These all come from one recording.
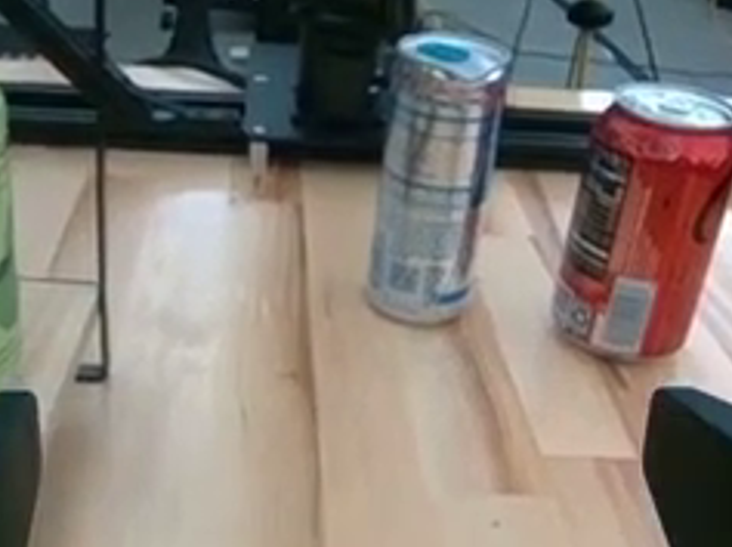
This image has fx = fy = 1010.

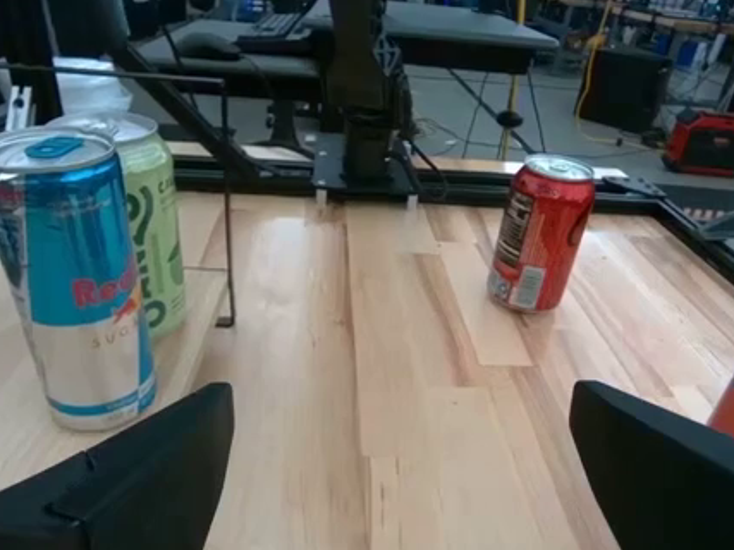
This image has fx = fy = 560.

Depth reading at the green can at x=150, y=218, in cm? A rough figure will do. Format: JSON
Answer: {"estimate_cm": 29}
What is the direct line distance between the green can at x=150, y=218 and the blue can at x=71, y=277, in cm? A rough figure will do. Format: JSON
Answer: {"estimate_cm": 8}
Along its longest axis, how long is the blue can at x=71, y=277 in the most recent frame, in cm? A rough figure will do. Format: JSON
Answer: {"estimate_cm": 14}
